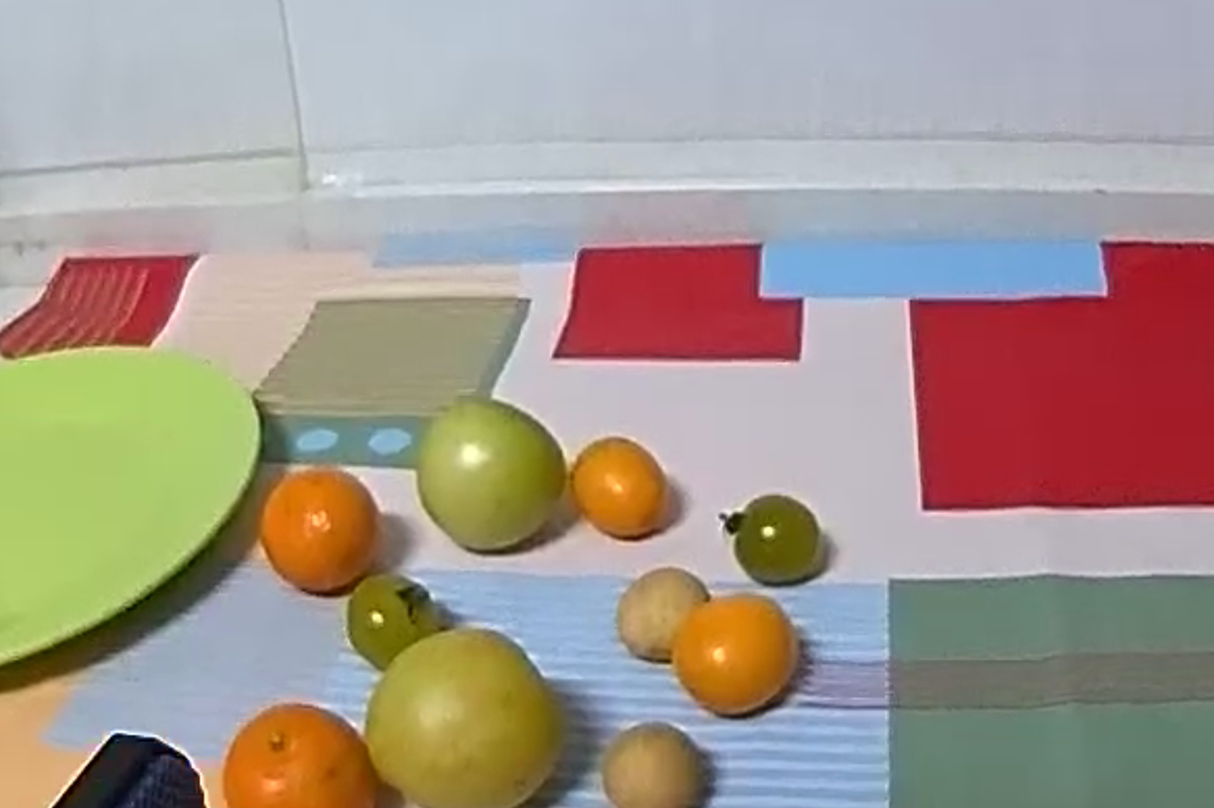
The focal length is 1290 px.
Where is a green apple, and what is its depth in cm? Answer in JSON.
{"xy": [492, 471], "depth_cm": 41.1}
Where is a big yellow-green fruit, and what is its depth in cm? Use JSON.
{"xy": [465, 721], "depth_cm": 30.8}
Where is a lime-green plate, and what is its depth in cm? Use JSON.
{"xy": [7, 513], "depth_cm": 44.8}
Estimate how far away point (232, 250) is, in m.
0.640
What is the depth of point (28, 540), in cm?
43.1
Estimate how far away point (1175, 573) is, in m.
0.405
